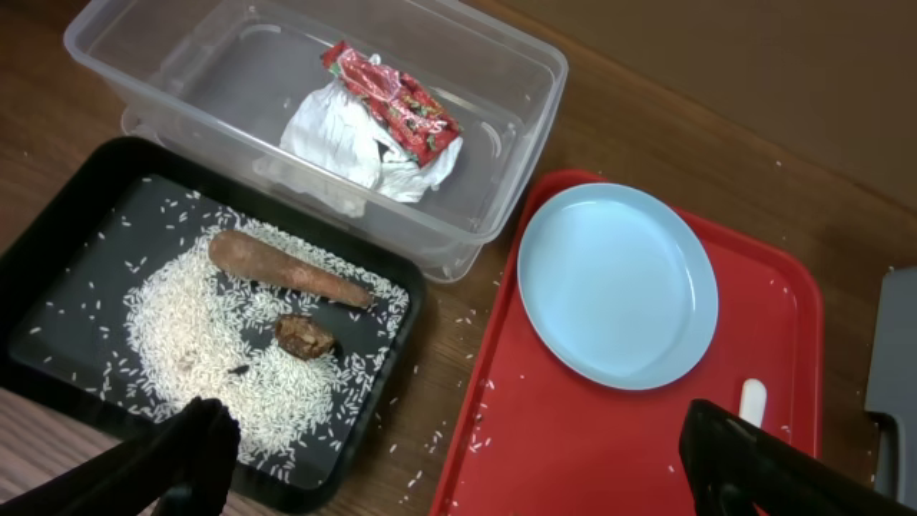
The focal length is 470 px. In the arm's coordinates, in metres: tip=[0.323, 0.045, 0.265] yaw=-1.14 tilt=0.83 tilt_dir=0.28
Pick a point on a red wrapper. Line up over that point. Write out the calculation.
Red wrapper: at (394, 103)
Spot straight below the gripper: (395, 432)
Offset right in the picture ≈ -0.018 m
Offset up in the picture ≈ 0.270 m
Picture right, in the arm's axes = (cos(yaw), sin(yaw)) = (cos(-1.14), sin(-1.14)) = (0.418, -0.909)
Picture up, in the arm's axes = (-sin(yaw), cos(yaw)) = (0.909, 0.418)
Move = offset right · picture right + offset up · picture up = -0.018 · (0.418, -0.909) + 0.270 · (0.909, 0.418) = (0.238, 0.129) m
Goal = tip + move = (0.323, 0.045) + (0.238, 0.129) = (0.561, 0.174) m
Distance to move = √(0.238² + 0.129²) = 0.271 m
Lined up already (within 0.02 m)? 0.271 ≥ 0.02, so no
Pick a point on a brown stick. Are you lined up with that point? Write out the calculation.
Brown stick: at (288, 270)
Spot straight below the gripper: (395, 432)
Offset right in the picture ≈ -0.088 m
Offset up in the picture ≈ 0.114 m
Picture right, in the arm's axes = (cos(yaw), sin(yaw)) = (cos(-1.14), sin(-1.14)) = (0.418, -0.909)
Picture up, in the arm's axes = (-sin(yaw), cos(yaw)) = (0.909, 0.418)
Move = offset right · picture right + offset up · picture up = -0.088 · (0.418, -0.909) + 0.114 · (0.909, 0.418) = (0.067, 0.128) m
Goal = tip + move = (0.323, 0.045) + (0.067, 0.128) = (0.390, 0.173) m
Distance to move = √(0.067² + 0.128²) = 0.144 m
Lined up (within 0.02 m)? 0.144 ≥ 0.02, so no
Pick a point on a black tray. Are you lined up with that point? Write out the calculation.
Black tray: at (43, 273)
Spot straight below the gripper: (395, 432)
Offset right in the picture ≈ -0.263 m
Offset up in the picture ≈ 0.106 m
Picture right, in the arm's axes = (cos(yaw), sin(yaw)) = (cos(-1.14), sin(-1.14)) = (0.418, -0.909)
Picture up, in the arm's axes = (-sin(yaw), cos(yaw)) = (0.909, 0.418)
Move = offset right · picture right + offset up · picture up = -0.263 · (0.418, -0.909) + 0.106 · (0.909, 0.418) = (-0.014, 0.283) m
Goal = tip + move = (0.323, 0.045) + (-0.014, 0.283) = (0.309, 0.328) m
Distance to move = √((-0.014)² + 0.283²) = 0.283 m
Lined up (within 0.02 m)? 0.283 ≥ 0.02, so no
